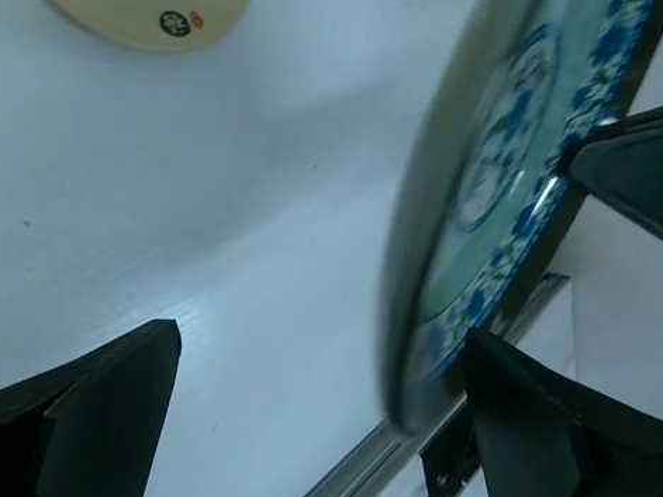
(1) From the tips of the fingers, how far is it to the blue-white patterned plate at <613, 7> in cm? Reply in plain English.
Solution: 12.8 cm.
